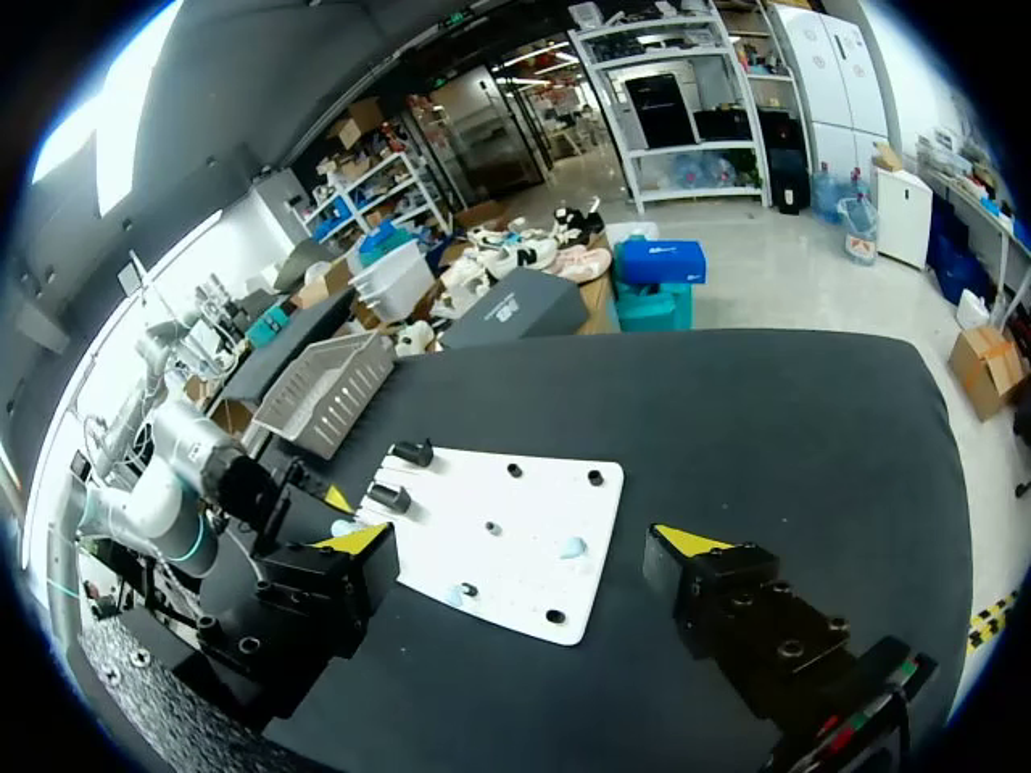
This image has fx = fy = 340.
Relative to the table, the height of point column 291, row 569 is 22cm.
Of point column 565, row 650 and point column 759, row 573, point column 565, row 650 is lower.
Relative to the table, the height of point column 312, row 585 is 22cm.
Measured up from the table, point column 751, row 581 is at 18cm.
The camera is 26cm above the table.
